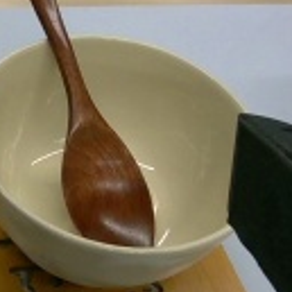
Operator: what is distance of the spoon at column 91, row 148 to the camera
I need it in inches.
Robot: 8.7 in.
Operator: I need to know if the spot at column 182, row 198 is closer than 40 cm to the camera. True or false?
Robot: True.
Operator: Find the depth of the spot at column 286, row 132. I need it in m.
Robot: 0.098 m.
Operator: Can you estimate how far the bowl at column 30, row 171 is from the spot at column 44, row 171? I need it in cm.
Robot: 0.7 cm.
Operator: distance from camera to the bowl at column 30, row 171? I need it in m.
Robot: 0.236 m.
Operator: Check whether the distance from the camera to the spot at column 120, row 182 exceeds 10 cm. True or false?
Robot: True.
